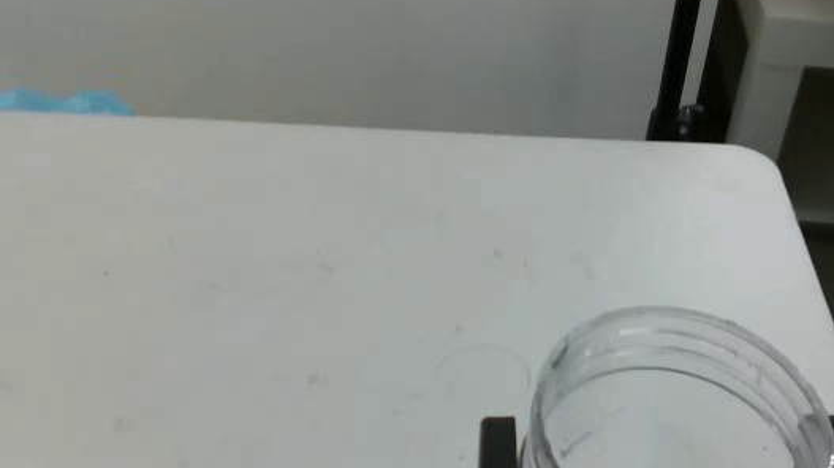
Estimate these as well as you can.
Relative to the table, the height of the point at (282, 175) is zero centimetres.
